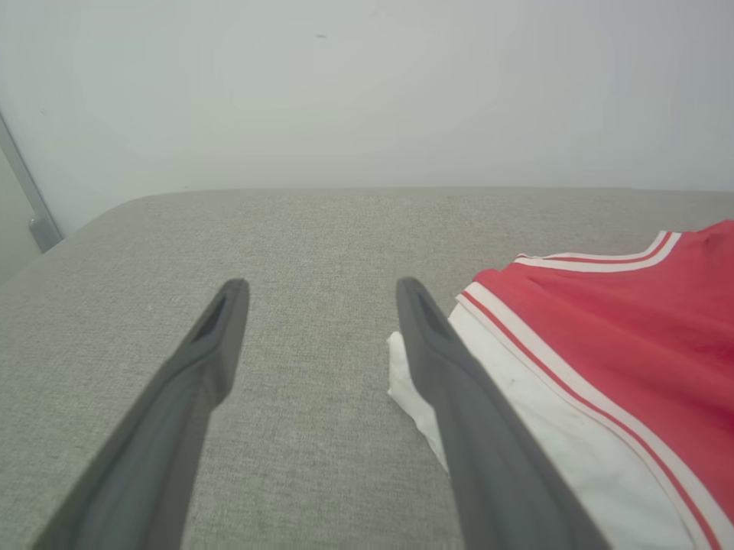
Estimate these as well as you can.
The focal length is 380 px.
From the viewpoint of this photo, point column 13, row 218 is 65.1cm away.
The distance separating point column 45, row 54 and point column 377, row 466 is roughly 78.4cm.
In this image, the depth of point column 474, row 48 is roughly 51.4cm.
